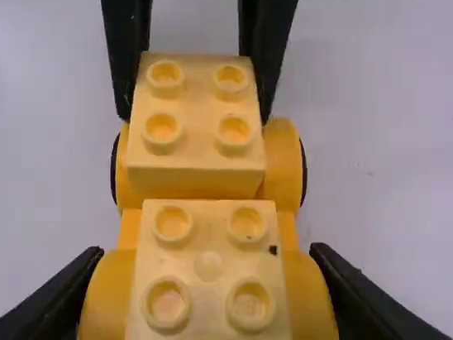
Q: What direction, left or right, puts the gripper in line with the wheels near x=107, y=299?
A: left
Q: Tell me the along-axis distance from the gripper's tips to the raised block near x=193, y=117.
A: roughly 0.6 centimetres
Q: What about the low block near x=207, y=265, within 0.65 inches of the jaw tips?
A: no
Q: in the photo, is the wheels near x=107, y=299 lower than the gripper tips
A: yes
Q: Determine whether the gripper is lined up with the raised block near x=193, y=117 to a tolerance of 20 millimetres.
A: no
